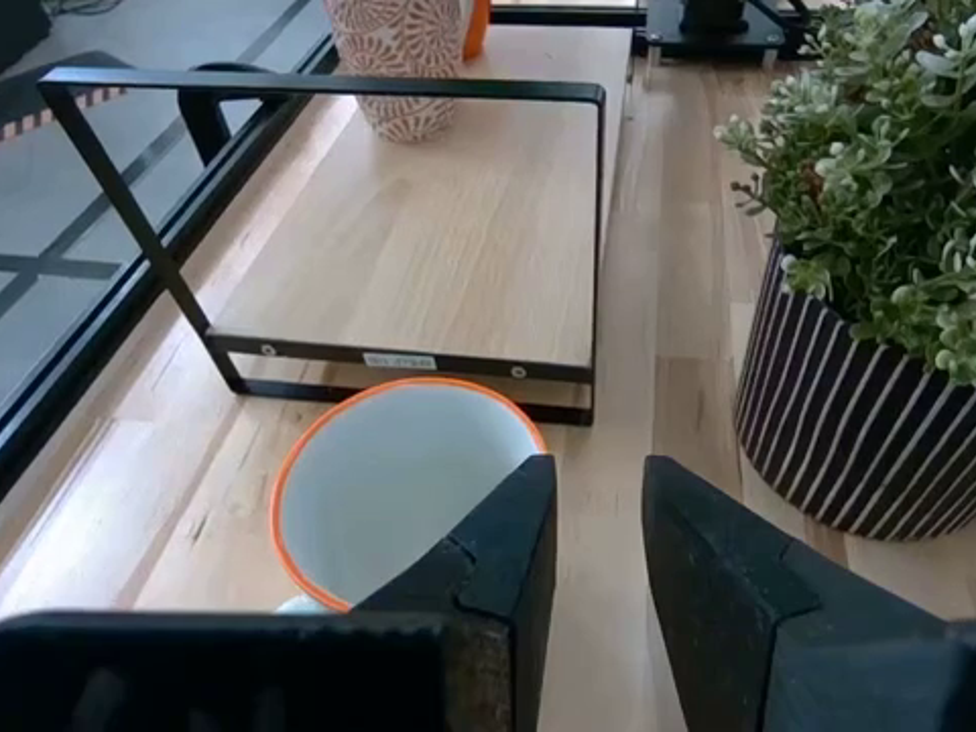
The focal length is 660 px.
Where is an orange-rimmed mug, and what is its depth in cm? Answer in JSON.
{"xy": [395, 464], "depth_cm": 24.3}
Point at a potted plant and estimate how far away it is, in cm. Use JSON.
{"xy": [970, 151], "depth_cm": 18.5}
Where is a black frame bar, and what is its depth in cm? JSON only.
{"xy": [228, 84], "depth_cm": 23.4}
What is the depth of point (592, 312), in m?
0.340
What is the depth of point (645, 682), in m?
0.261
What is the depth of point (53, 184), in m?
2.181
